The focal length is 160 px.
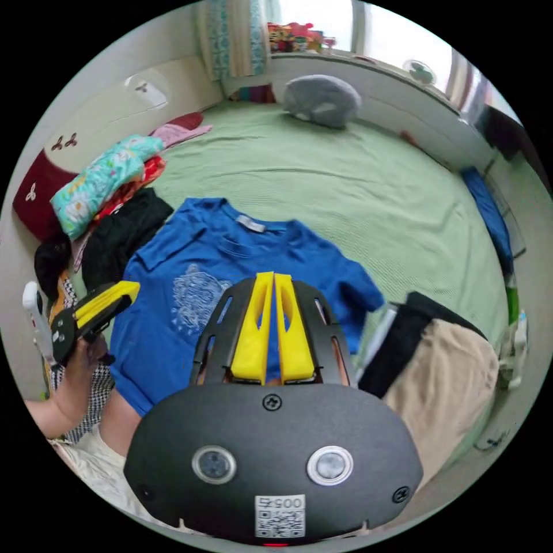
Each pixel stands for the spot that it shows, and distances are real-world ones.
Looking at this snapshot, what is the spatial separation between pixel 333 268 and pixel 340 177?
314 millimetres

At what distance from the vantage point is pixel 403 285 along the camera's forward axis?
269 mm

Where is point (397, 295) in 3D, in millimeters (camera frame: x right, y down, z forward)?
(236, 31, 264)

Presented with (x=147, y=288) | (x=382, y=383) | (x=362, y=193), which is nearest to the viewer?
(x=382, y=383)

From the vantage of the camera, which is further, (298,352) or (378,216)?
(378,216)

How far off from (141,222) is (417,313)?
24.32 inches

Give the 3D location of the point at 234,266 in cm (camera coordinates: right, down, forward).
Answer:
(-8.6, -2.4, 30.5)

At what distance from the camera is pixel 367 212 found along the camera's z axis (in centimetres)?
33.4

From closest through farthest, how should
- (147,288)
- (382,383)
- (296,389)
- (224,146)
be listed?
(296,389)
(382,383)
(147,288)
(224,146)

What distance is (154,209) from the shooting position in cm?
34.7

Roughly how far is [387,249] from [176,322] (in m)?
0.47

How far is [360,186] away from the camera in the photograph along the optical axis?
39.0 cm

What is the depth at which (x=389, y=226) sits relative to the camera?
0.32 m

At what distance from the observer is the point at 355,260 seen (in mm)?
298

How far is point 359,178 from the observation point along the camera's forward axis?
405mm

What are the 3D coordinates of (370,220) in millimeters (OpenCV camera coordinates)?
(217, -138, 325)

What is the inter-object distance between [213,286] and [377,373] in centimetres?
31.2

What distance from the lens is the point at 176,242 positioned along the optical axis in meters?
0.32

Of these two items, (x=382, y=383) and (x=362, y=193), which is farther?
(x=362, y=193)

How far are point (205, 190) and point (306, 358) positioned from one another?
479mm

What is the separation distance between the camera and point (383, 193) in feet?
1.25

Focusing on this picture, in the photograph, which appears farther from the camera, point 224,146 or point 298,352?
point 224,146

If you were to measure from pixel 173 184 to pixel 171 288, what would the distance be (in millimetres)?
402
